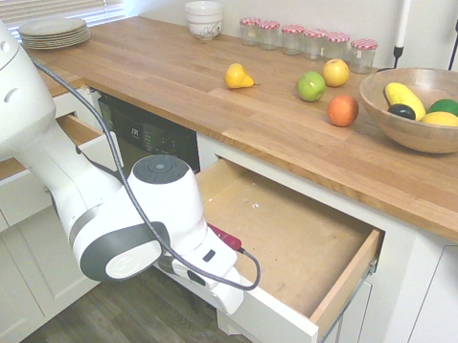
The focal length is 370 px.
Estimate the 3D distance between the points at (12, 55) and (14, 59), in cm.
0.4
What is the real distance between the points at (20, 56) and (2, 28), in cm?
2.3
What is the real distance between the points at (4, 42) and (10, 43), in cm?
0.6
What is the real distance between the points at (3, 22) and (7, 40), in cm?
2.0
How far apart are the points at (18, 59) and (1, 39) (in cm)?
1.9
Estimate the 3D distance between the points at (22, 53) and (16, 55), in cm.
1.0
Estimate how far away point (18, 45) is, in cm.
30.6
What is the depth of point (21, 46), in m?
0.31
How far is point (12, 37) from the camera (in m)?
0.30
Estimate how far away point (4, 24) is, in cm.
29.8
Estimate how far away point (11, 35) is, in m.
0.30
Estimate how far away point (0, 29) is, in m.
0.29
